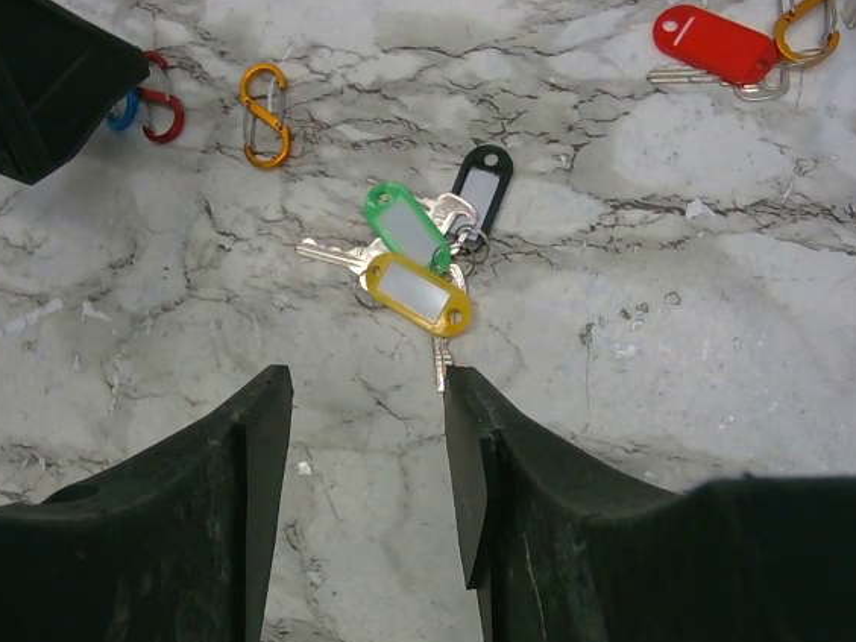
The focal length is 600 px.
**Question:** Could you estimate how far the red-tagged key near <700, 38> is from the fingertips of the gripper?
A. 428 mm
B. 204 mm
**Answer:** B

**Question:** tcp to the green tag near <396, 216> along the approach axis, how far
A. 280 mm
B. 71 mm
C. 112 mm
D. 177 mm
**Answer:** C

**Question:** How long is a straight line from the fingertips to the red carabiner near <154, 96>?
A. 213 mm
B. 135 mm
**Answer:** A

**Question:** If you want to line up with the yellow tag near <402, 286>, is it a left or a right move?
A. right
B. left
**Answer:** A

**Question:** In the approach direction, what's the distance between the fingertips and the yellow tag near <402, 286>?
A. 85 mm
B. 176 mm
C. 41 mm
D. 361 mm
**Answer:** A

